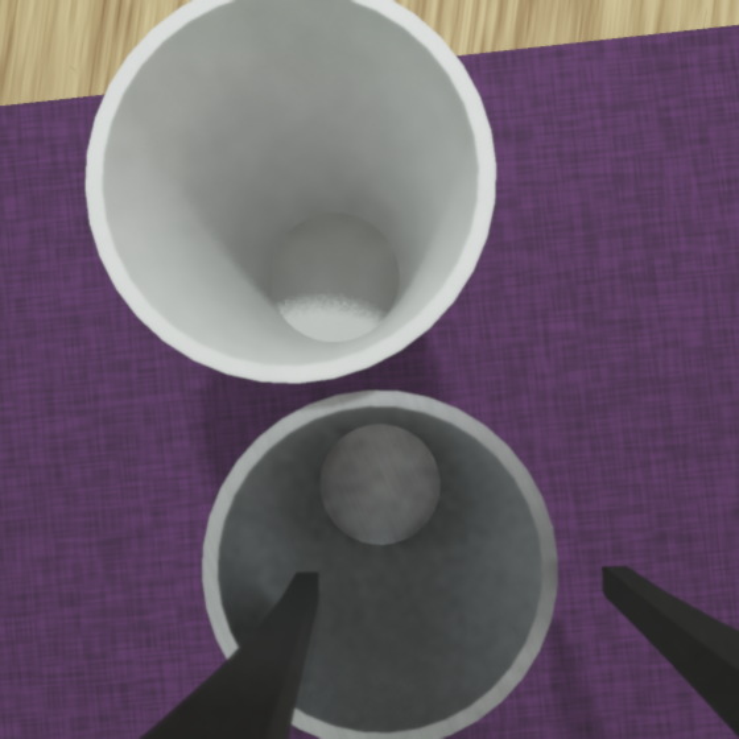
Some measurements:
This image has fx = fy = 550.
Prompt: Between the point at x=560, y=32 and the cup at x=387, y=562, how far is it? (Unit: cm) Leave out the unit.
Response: 19.7

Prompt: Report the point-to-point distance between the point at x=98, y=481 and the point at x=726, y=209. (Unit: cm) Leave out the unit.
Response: 24.7

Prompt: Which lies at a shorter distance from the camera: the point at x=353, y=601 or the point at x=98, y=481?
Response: point at x=353, y=601

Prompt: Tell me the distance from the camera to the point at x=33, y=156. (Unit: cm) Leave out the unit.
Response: 20.2

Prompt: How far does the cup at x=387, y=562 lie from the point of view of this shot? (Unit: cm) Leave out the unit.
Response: 17.8

